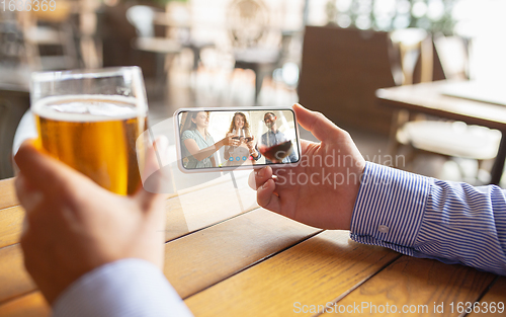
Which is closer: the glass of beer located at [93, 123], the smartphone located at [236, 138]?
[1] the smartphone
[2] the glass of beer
[2]

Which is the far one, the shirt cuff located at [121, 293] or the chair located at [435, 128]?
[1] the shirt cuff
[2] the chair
[2]

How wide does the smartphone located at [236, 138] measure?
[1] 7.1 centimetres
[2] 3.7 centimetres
[1]

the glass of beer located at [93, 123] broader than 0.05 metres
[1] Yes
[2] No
[1]

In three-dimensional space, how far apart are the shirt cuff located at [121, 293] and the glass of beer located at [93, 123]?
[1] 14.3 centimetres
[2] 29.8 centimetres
[1]

